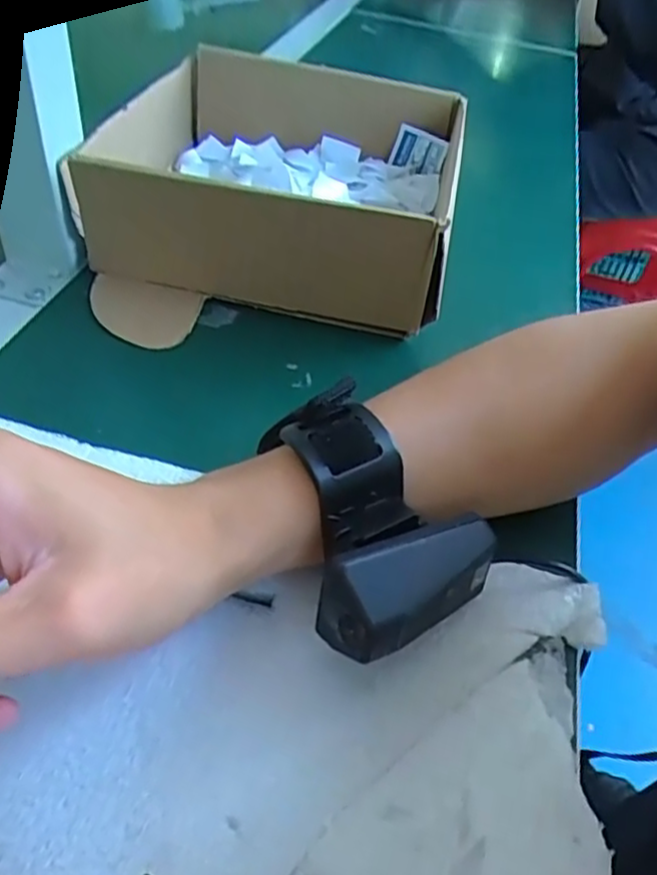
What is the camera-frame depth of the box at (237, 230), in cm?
44.1
